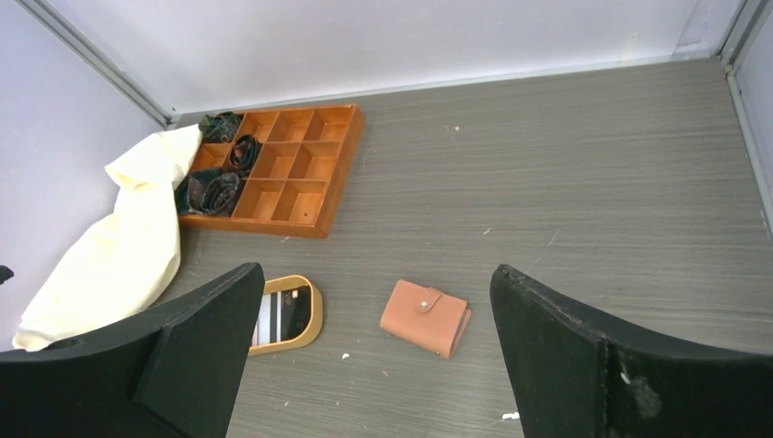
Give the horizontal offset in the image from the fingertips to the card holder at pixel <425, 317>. 6.2 cm to the right.
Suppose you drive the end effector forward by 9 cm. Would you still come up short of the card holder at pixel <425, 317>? Yes.
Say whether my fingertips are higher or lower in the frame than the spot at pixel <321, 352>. Higher.
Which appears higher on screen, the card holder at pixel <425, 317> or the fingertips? The fingertips.
